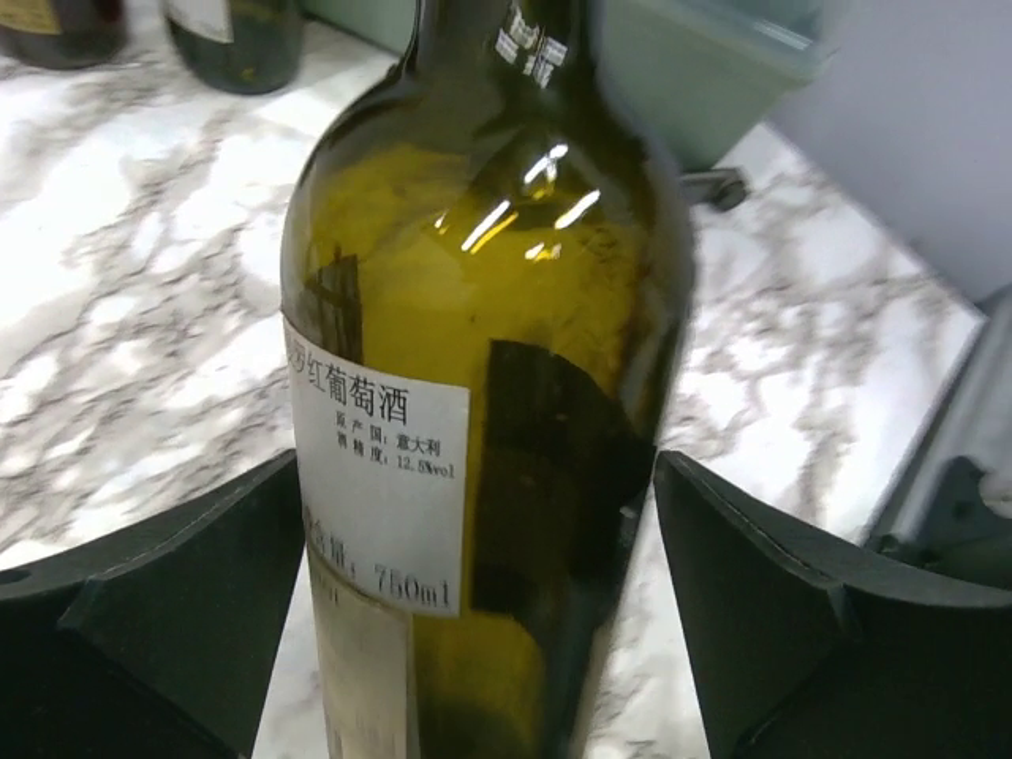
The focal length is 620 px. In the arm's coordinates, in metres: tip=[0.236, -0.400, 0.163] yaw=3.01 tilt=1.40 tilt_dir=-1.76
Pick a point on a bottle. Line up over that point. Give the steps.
Bottle: at (241, 46)
Spot straight below the gripper: (483, 465)
Error right in the picture ≈ -0.112 m
Error up in the picture ≈ 0.265 m
Picture right, in the arm's axes = (cos(yaw), sin(yaw)) = (cos(3.01), sin(3.01)) = (-0.991, 0.131)
Picture up, in the arm's axes = (-sin(yaw), cos(yaw)) = (-0.131, -0.991)
Move = error right * picture right + error up * picture up = -0.112 * (-0.991, 0.131) + 0.265 * (-0.131, -0.991) = (0.076, -0.277) m
Goal = tip + move = (0.236, -0.400) + (0.076, -0.277) = (0.312, -0.677) m
Distance to move = sqrt(0.076^2 + (-0.277)^2) = 0.287 m
Lined up before moving (within 0.02 m)? 0.287 >= 0.02, so no
